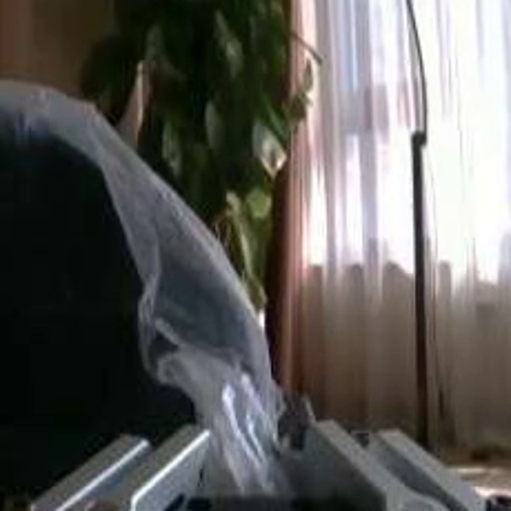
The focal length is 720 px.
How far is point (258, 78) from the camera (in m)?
2.239
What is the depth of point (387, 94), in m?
2.649
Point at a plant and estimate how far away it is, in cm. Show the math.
Position in the image: (203, 32)
Edge pixels: (82, 75), (283, 15)
Apparent size = √((283 − 82)² + (75 − 15)²) = 210 px
Physical size ≈ 63.9 cm
Distance = focal length × physical size / apparent size = 720 × 63.9 / 210 = 219.1 cm
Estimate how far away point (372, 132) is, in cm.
267.5
